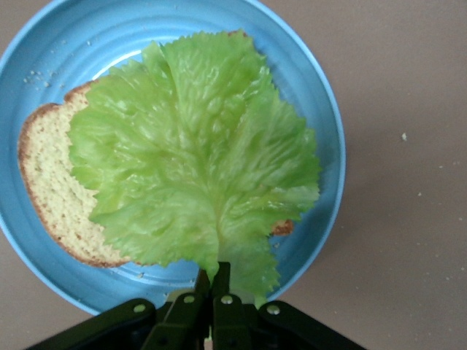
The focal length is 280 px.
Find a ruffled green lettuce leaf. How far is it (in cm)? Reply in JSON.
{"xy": [198, 160], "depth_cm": 14.2}
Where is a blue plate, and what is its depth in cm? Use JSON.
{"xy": [322, 109], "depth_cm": 15.4}
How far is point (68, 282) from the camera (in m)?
0.17
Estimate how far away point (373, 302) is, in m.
0.20
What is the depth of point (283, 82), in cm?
16.1
